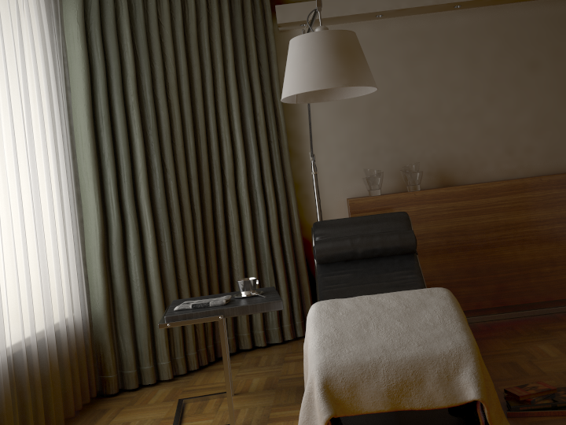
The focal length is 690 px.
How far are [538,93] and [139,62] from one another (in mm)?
2816

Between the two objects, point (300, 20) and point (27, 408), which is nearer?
point (27, 408)

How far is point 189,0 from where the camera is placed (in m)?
4.34

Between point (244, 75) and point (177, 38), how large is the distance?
55 centimetres

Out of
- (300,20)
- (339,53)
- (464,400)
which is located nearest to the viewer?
(464,400)

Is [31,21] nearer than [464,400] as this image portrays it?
No

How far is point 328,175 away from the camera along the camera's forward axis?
5.02 m

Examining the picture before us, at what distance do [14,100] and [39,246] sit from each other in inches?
26.9

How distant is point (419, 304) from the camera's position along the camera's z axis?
110 inches

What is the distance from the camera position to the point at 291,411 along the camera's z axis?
324 cm

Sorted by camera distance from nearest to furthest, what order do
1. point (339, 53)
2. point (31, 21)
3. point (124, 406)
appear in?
1. point (339, 53)
2. point (31, 21)
3. point (124, 406)

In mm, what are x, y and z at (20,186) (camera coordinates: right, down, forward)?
(-1188, -123, 3222)

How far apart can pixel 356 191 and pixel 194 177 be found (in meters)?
1.29

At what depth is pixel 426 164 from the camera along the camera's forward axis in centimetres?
497

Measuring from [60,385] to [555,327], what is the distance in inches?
110

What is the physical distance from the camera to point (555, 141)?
4.90 m

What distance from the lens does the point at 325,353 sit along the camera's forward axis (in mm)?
2585

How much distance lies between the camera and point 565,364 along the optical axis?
11.1ft

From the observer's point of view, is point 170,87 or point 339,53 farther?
point 170,87

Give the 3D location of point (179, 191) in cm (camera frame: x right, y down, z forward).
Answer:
(-62, -13, 425)

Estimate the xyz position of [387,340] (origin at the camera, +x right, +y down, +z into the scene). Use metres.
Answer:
(0.39, 0.47, 2.60)

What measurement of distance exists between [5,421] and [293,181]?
99.4 inches

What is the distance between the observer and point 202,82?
4440 mm
